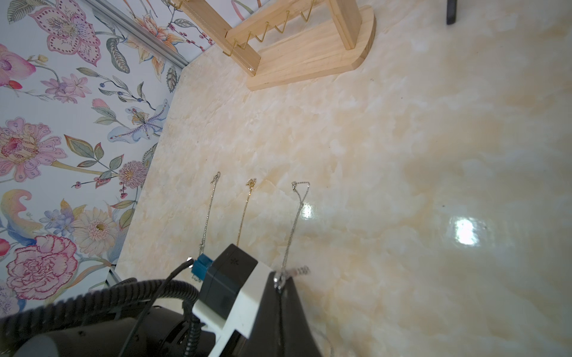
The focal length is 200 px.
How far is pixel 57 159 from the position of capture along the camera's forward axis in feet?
1.891

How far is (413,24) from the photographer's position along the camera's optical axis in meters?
0.237

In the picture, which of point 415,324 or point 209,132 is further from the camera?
point 209,132

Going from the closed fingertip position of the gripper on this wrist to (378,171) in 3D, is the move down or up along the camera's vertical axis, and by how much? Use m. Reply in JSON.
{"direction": "up", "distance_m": 0.050}

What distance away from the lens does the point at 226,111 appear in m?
0.466

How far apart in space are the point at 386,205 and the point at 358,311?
99 mm

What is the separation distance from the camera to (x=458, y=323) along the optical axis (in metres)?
0.148

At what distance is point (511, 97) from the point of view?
0.542 feet

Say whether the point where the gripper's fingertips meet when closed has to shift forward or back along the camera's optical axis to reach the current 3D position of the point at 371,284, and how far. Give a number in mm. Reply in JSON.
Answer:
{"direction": "forward", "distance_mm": 94}

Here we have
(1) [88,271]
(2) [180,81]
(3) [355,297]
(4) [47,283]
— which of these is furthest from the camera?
(2) [180,81]

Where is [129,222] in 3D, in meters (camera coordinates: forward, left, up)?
(0.706, 0.530, -0.168)

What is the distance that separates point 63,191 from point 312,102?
2.471 feet

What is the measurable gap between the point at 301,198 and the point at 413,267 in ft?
0.444

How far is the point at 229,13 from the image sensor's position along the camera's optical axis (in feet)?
1.920

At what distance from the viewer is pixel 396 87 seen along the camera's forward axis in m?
0.229

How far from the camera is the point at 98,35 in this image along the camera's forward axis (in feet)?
2.112

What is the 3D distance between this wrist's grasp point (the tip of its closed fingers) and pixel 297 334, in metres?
0.034

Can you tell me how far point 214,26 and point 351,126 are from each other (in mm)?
273

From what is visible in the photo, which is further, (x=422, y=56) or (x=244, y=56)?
(x=244, y=56)

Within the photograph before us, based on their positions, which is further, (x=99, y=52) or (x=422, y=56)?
(x=99, y=52)

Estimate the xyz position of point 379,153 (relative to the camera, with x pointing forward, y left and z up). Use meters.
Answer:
(0.220, -0.110, 0.018)

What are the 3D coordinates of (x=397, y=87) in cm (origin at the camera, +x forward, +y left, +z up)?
(22.8, -13.6, 8.9)

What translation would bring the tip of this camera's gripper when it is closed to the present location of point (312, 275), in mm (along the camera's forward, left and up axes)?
(132, -37, -61)

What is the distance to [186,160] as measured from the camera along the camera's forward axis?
0.526 meters

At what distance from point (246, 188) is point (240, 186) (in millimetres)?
17

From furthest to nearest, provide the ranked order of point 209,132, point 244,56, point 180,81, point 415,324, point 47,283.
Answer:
point 180,81
point 47,283
point 209,132
point 244,56
point 415,324

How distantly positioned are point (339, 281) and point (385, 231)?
68mm
